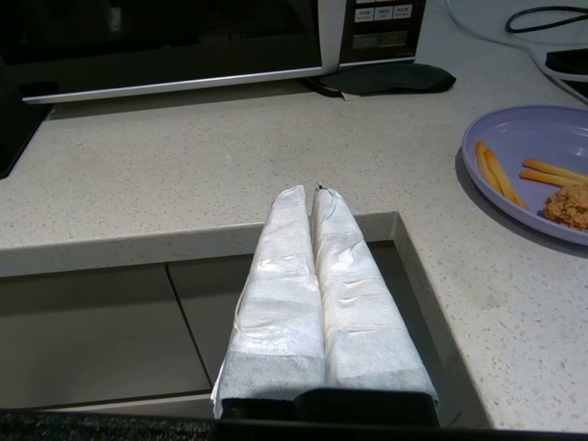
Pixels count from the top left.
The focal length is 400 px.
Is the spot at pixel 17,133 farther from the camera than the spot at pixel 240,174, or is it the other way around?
The spot at pixel 17,133
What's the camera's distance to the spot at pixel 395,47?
Around 0.497 metres
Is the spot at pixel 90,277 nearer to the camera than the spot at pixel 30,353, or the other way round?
The spot at pixel 90,277
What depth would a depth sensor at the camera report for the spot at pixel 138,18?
Around 0.414 metres
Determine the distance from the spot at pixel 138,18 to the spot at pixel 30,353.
Around 0.407 metres
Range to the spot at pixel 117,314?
Around 0.417 metres
